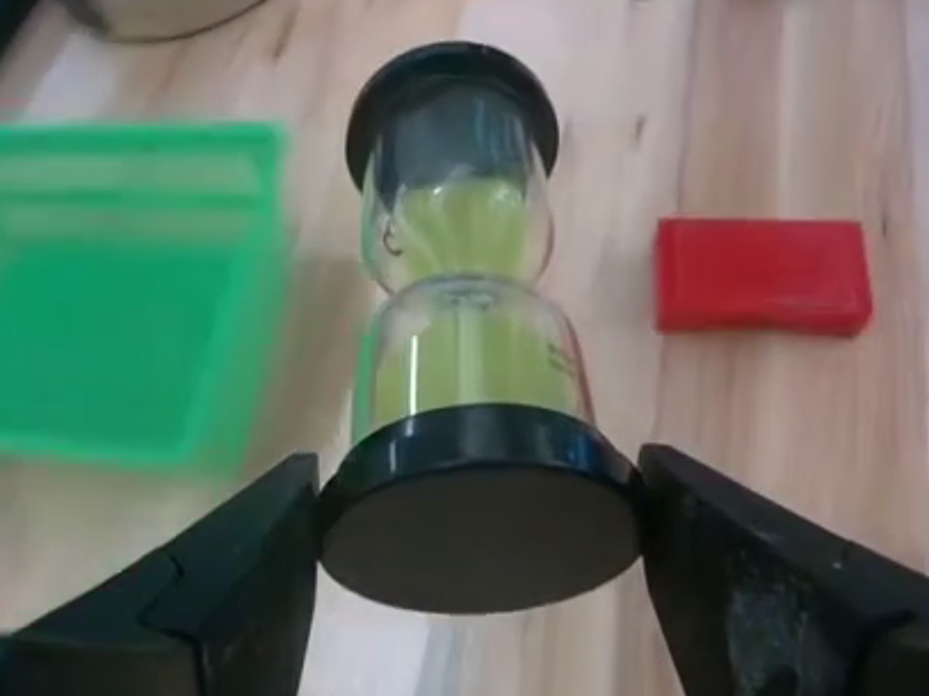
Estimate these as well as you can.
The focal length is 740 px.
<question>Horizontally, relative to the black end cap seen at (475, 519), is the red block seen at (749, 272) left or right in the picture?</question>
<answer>right</answer>
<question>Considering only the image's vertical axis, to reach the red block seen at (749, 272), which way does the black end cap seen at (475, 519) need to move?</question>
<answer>up</answer>
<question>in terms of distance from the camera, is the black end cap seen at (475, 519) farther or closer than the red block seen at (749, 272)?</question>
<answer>closer</answer>
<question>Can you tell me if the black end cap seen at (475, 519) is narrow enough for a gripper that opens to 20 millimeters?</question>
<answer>no</answer>
